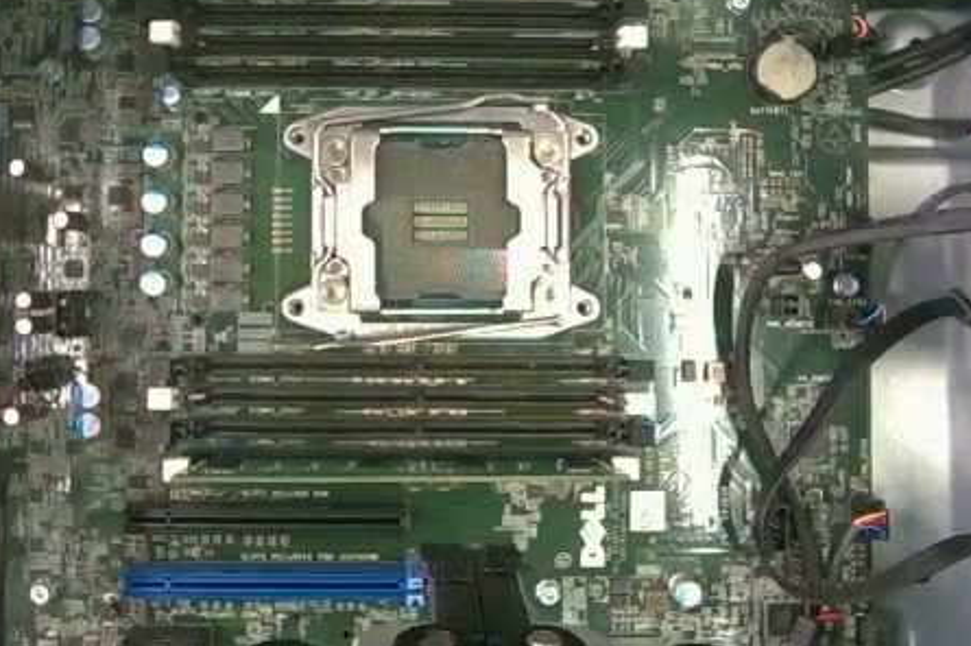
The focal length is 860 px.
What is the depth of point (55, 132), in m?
0.285
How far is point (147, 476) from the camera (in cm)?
28.1
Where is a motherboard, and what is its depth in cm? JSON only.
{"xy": [352, 295], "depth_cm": 27.8}
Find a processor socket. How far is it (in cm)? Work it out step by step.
Pixel: (439, 201)
Endpoints: (314, 220), (569, 217)
Size in the image = √((569 - 314)² + (220 - 217)²) = 255 px
True size ≈ 8.4 cm
Distance = focal length × true size / size in the image = 860 × 8.4 / 255 = 28.3 cm
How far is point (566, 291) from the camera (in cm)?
28.2
